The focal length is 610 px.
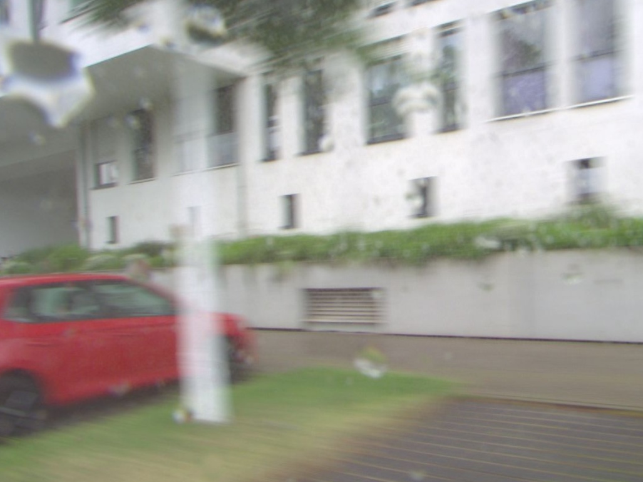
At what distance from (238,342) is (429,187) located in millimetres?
7785

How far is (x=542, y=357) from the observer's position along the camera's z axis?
7971 mm

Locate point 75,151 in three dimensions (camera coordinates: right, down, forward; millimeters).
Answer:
(-8756, -3042, 24589)

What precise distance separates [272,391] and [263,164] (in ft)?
39.2

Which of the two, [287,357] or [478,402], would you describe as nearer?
[478,402]

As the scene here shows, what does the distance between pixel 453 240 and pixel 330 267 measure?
8.97ft

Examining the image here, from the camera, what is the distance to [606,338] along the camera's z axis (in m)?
8.64

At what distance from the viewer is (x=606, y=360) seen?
741cm

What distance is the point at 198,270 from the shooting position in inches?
215

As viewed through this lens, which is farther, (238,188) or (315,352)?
(238,188)

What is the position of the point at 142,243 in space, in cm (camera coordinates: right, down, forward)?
(-468, 11, 1757)

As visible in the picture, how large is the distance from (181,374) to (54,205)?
28.6 m

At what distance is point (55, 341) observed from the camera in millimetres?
6360

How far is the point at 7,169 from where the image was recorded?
28520mm

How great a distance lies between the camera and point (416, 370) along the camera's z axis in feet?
25.3

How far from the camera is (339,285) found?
1209cm

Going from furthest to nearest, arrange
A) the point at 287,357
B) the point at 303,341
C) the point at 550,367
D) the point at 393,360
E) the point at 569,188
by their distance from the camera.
the point at 569,188 → the point at 303,341 → the point at 287,357 → the point at 393,360 → the point at 550,367

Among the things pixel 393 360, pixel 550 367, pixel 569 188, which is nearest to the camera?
pixel 550 367

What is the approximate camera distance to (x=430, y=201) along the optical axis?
14.5 meters

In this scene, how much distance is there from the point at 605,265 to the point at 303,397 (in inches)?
205

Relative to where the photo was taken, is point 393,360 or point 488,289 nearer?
point 393,360

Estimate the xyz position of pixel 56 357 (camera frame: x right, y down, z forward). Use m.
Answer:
(-2.50, 1.10, 6.36)

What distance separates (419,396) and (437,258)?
4760mm
